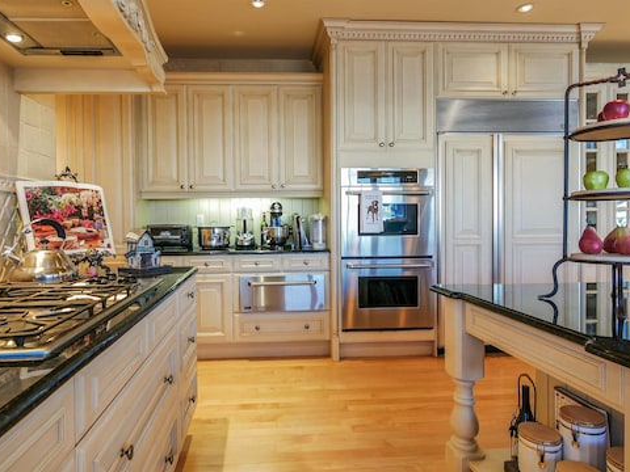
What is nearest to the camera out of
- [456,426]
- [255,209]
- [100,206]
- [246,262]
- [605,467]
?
[605,467]

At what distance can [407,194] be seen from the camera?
136 inches

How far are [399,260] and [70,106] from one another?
3007 millimetres

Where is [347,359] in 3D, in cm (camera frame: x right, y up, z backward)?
(25, -101, -343)

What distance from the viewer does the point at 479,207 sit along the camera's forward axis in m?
3.59

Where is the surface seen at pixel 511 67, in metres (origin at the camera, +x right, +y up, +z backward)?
(1.62, 1.40, -3.62)

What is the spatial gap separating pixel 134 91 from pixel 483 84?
286 cm

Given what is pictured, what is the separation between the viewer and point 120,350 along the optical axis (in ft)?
3.43

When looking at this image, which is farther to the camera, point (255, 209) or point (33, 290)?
point (255, 209)

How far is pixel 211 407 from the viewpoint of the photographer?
8.15 ft

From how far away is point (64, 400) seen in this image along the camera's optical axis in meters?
0.75

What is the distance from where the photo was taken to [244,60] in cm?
405

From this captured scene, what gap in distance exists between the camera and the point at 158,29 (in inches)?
131

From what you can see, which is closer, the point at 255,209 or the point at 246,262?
the point at 246,262

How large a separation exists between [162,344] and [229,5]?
259cm

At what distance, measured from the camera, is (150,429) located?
4.25 feet

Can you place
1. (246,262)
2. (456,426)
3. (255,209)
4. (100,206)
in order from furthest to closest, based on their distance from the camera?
(255,209)
(246,262)
(100,206)
(456,426)

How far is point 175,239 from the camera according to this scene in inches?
138

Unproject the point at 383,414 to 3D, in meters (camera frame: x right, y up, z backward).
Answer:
(0.39, -1.03, -2.44)

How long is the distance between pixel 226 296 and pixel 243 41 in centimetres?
222

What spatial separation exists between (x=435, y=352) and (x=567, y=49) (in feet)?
9.05

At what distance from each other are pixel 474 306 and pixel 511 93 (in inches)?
105

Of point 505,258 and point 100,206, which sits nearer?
point 100,206
